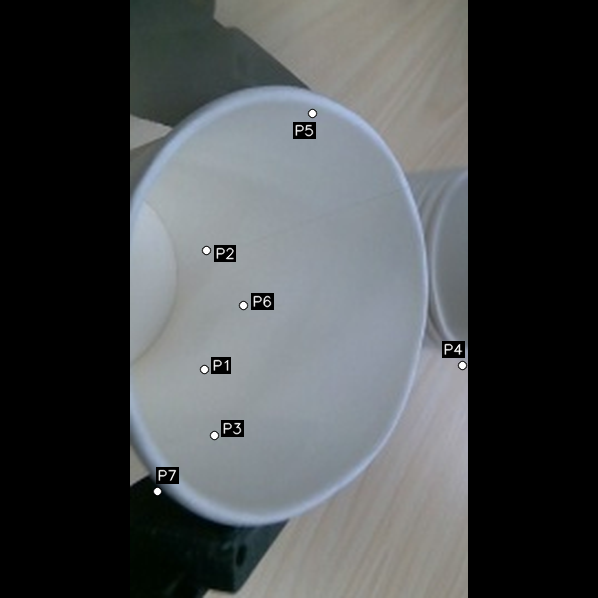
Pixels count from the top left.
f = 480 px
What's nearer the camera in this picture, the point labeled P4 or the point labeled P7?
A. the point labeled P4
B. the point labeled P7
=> B
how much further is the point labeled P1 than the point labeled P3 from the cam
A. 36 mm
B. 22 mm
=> B
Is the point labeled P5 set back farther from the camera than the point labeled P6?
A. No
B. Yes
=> A
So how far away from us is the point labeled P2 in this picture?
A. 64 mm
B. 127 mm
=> B
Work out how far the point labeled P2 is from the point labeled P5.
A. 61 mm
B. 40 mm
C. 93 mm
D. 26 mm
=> A
